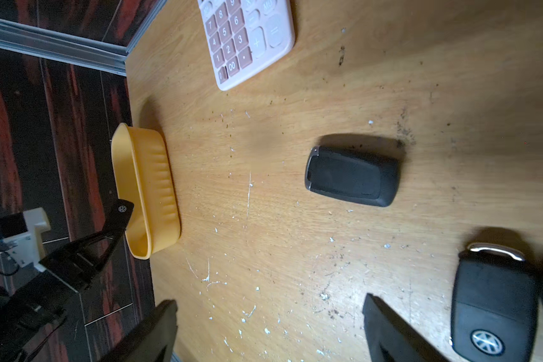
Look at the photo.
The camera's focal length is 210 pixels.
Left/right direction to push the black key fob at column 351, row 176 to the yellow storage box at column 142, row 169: left.
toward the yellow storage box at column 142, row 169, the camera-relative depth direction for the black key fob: farther
